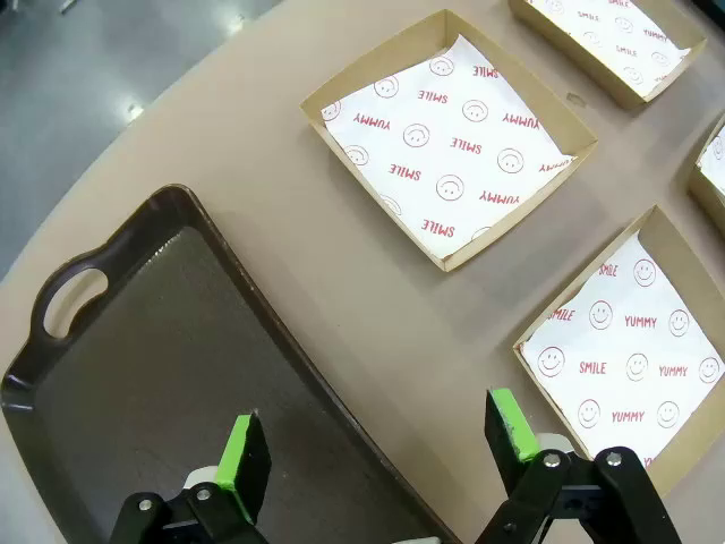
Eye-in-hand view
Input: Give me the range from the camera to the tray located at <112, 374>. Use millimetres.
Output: Around 265 millimetres.
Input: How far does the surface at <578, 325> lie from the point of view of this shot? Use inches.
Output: Close to 9.1 inches.
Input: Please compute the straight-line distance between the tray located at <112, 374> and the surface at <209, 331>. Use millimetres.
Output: 95 millimetres
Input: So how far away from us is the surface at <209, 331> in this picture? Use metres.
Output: That's 0.259 metres.
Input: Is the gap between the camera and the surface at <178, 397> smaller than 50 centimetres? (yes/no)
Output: yes
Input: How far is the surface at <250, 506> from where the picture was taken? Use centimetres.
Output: About 9.9 centimetres.
